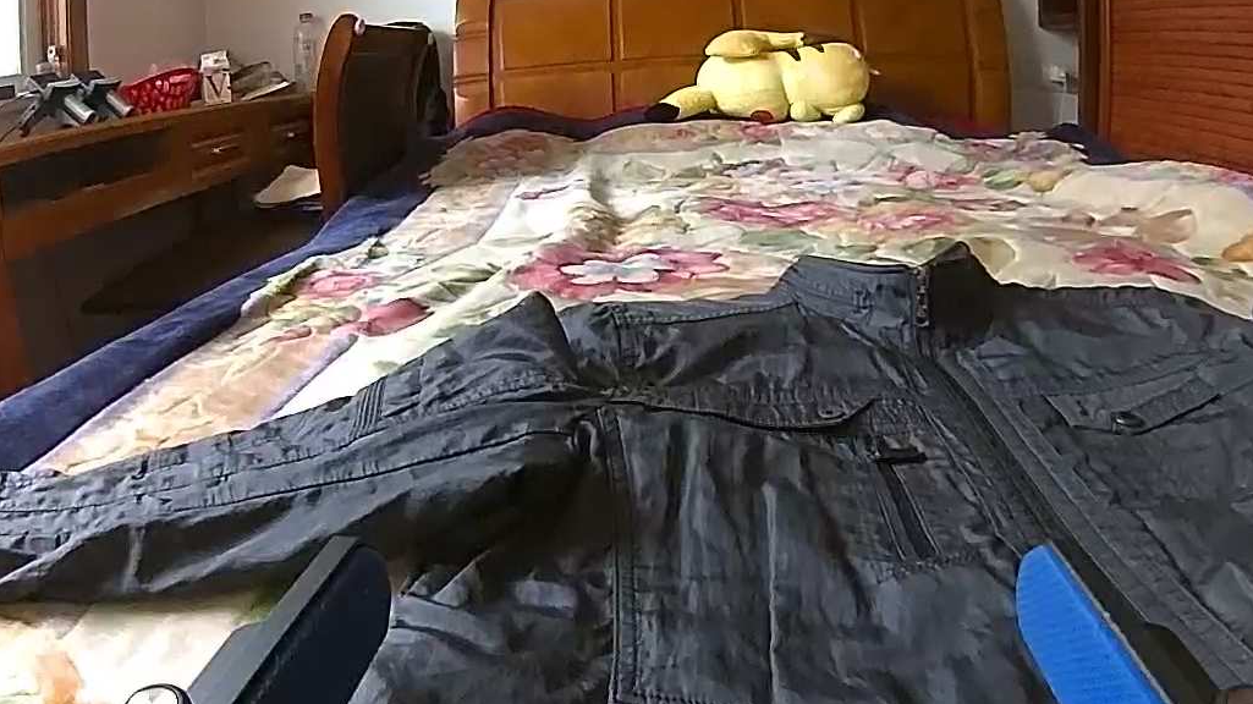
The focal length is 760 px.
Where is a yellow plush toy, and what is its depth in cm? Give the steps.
Pixel: (751, 76)
Endpoints: (698, 73), (869, 78)
Apparent span = sqrt((869 - 698)**2 + (78 - 73)**2) = 171 px
Real span ~ 36.9 cm
Depth = focal length * real span / apparent span = 760 * 36.9 / 171 = 164.0 cm
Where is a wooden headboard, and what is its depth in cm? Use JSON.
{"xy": [608, 32], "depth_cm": 174.7}
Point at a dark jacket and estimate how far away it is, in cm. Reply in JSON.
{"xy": [716, 550], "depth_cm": 27.7}
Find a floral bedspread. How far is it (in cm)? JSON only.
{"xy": [573, 241], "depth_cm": 77.9}
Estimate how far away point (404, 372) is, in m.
0.39
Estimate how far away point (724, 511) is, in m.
0.30
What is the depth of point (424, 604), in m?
0.24
